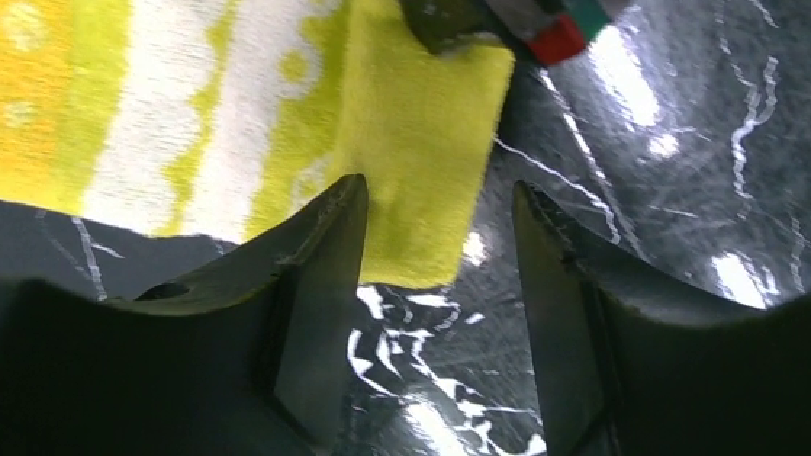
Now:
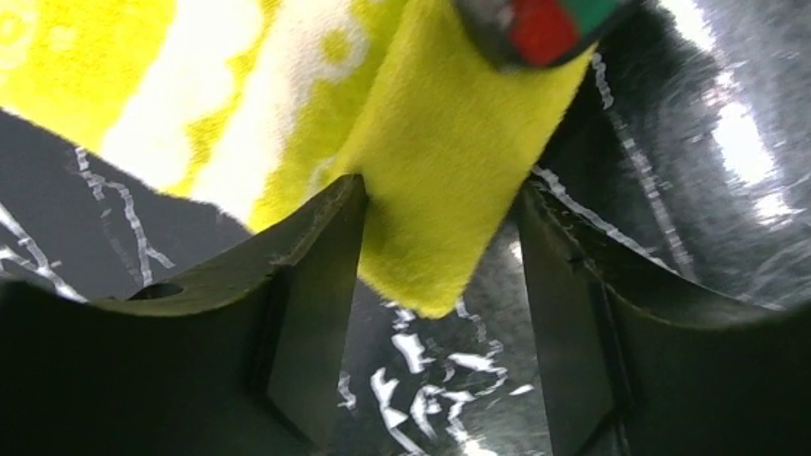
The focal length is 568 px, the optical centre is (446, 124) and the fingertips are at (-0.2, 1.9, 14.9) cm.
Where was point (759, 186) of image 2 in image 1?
[659, 112]
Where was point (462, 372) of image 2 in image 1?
[420, 312]
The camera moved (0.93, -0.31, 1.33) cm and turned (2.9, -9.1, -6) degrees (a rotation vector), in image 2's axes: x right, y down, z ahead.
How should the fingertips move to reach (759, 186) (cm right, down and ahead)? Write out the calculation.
Same point in image 1: (659, 112)
Lens distortion: small
Without the rotation = (659, 112) rotated by (-2.9, 9.1, 6) degrees = (768, 170)
Disparity in y = 170 - 186 = -16 px
Pixels from centre = 170 - 124 = 46 px
Depth = (focal length * move down - pixels from centre * move ahead) / disparity = (568 * (-0.31) - 46 * 1.33) / (-16) = (-176.08 - 61.18) / (-16) = -237.26 / (-16) = 14.8 cm
Right of the camera = (x - centre x) * depth / focal length = (759 - 446) * 14.8 / 568 = 8.2 cm
Down from the camera = (y - centre y) * depth / focal length = (186 - 124) * 14.8 / 568 = 1.6 cm
From the fingertips = (right, down, depth) - fingertips = (8.2, 1.6, 14.8) - (-0.2, 1.9, 14.9) = (8.4, -0.3, -0.1) cm
If I closed now, would that point be between the fingertips? no
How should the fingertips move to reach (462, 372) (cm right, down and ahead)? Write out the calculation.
Same point in image 1: (420, 312)
Lens distortion: small
Without the rotation = (420, 312) rotated by (-2.9, 9.1, 6) degrees = (489, 346)
Disparity in x = 489 - 462 = 27 px
Pixels from centre = 489 - 446 = 43 px
Depth = (focal length * move right - pixels from centre * move ahead) / disparity = (568 * 0.93 - 43 * 1.33) / 27 = (528.24 - 57.19) / 27 = 471.05 / 27 = 17.4 cm
Right of the camera = (x - centre x) * depth / focal length = (462 - 446) * 17.4 / 568 = 0.5 cm
Down from the camera = (y - centre y) * depth / focal length = (372 - 124) * 17.4 / 568 = 7.6 cm
From the fingertips = (right, down, depth) - fingertips = (0.5, 7.6, 17.4) - (-0.2, 1.9, 14.9) = (0.7, 5.7, 2.5) cm
If I closed now, would that point be between the fingertips? no
